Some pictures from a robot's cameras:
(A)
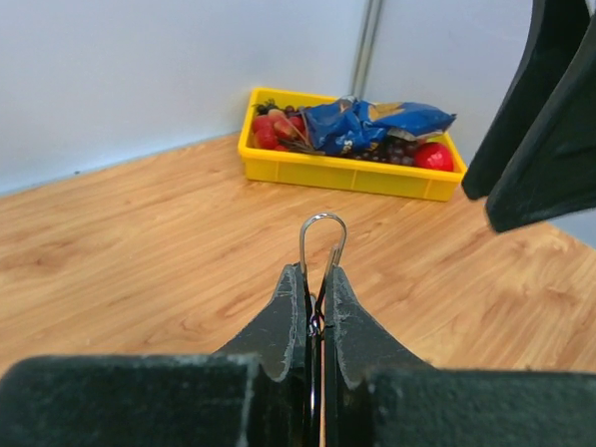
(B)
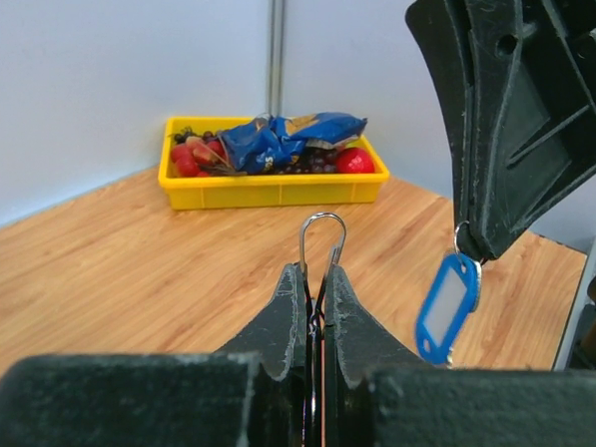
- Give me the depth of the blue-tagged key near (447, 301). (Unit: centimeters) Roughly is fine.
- About 15 centimeters.
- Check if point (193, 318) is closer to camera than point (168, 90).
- Yes.
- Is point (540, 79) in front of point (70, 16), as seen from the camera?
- Yes.
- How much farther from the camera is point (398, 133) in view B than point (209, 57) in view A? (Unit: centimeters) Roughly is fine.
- 14 centimeters.
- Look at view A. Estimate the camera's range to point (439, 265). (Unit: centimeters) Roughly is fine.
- About 60 centimeters.
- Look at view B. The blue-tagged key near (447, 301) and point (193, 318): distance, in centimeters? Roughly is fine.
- About 42 centimeters.
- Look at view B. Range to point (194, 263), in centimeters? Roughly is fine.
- About 60 centimeters.
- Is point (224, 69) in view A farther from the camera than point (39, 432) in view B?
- Yes.
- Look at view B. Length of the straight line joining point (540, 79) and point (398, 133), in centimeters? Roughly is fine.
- About 72 centimeters.
